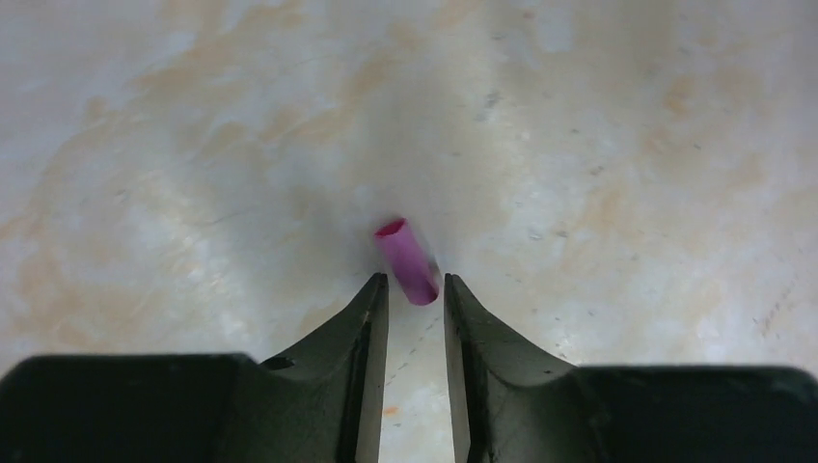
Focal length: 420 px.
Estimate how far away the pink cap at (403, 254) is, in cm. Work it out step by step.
True size: about 3.3 cm
Edges: (387, 225), (430, 302)
Size in the image = sqrt((430 - 387)^2 + (302 - 225)^2) = 88 px
Distance = focal length * true size / size in the image = 420 * 3.3 / 88 = 15.8 cm
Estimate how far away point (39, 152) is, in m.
0.12
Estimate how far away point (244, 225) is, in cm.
13.9
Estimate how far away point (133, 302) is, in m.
0.14
